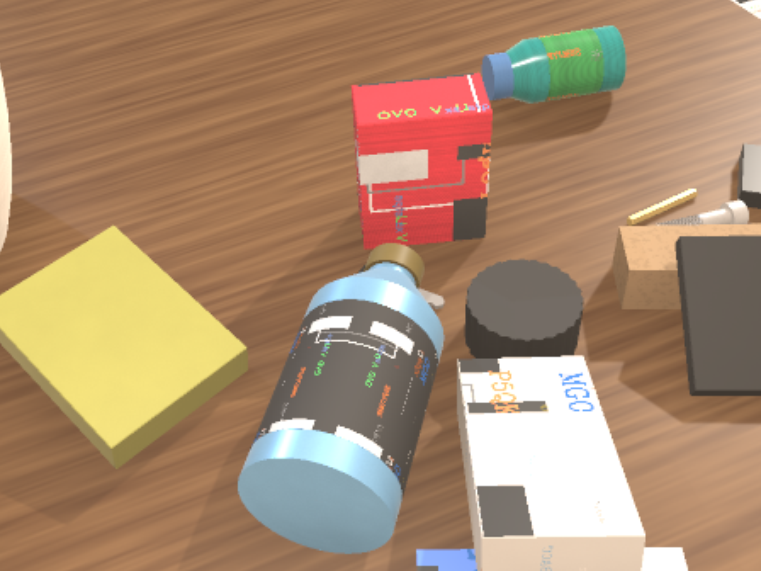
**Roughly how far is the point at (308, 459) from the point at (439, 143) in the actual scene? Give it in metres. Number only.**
0.211

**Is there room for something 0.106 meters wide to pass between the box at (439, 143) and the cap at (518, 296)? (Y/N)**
N

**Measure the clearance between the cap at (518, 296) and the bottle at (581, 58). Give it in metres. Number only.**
0.172

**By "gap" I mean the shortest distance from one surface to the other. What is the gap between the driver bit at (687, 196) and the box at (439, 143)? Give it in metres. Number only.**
0.083

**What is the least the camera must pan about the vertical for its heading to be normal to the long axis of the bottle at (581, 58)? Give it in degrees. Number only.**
12

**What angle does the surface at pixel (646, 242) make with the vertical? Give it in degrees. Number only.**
90

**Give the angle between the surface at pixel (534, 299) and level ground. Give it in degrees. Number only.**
0

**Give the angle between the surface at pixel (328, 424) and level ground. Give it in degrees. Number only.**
5

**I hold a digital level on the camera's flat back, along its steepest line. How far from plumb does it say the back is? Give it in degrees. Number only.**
44

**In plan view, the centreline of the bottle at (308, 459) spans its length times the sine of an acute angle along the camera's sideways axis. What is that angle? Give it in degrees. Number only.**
15

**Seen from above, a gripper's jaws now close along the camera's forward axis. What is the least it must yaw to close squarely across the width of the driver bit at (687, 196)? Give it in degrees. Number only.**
30

